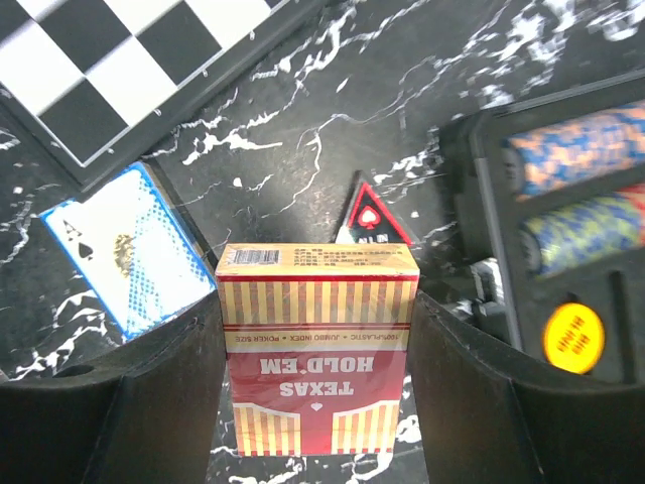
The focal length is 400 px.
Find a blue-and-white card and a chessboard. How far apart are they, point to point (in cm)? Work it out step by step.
Blue-and-white card: at (124, 239), depth ≈ 23.5 cm
Chessboard: at (102, 76), depth ≈ 22.1 cm
Gap in the image plane ≈ 9.2 cm
Depth gap = 23.5 - 22.1 = 1.4 cm
Total distance = sqrt(gap in the image plane^2 + depth gap^2) = sqrt(9.2^2 + 1.4^2) = 9.3 cm
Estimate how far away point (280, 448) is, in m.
0.158
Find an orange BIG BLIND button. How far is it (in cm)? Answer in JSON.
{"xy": [574, 332], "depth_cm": 27.3}
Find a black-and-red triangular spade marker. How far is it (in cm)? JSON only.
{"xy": [370, 222], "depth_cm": 27.3}
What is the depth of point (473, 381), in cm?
8.0
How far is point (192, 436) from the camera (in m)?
0.099
